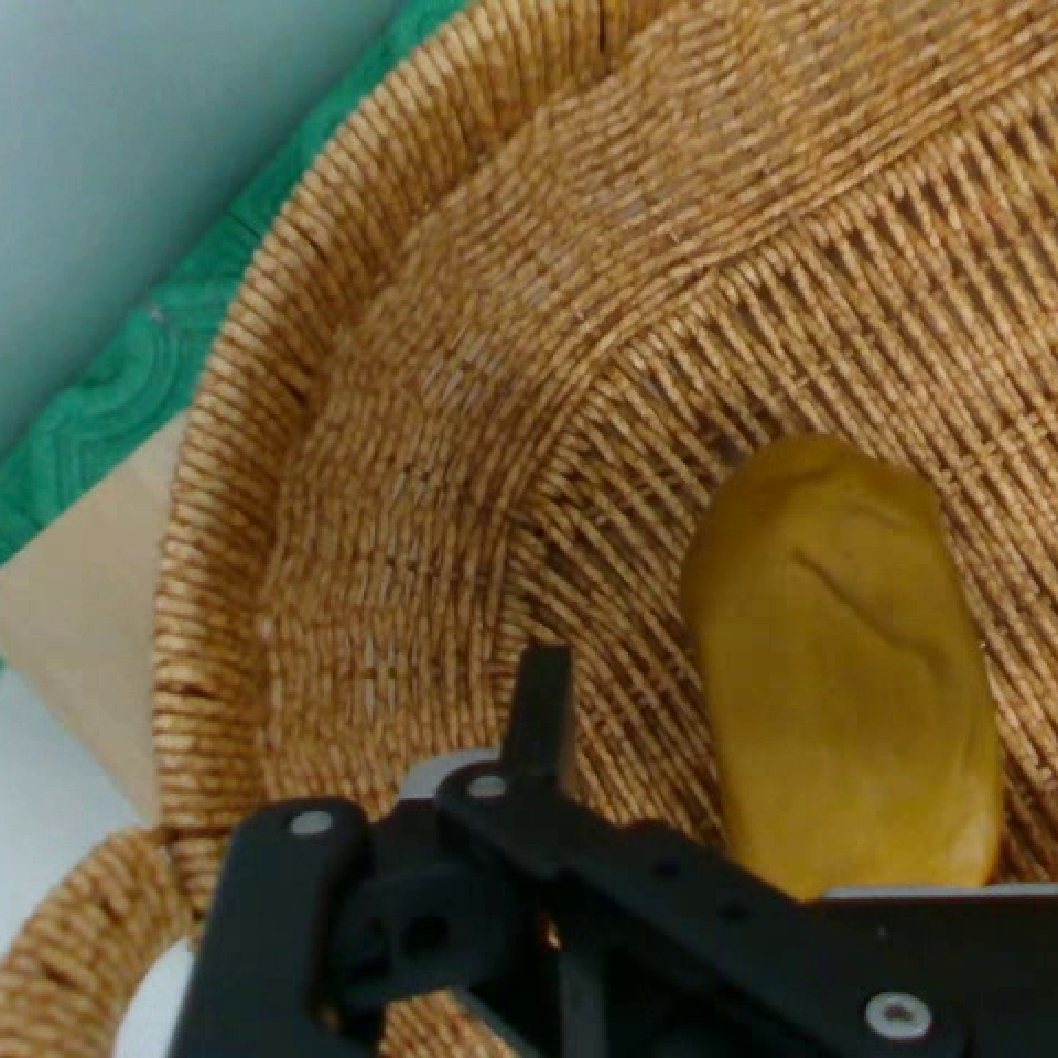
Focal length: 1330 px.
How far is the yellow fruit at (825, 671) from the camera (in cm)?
21.8
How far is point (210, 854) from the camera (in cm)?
20.0
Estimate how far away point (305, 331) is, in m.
0.217
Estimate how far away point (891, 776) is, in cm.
21.4
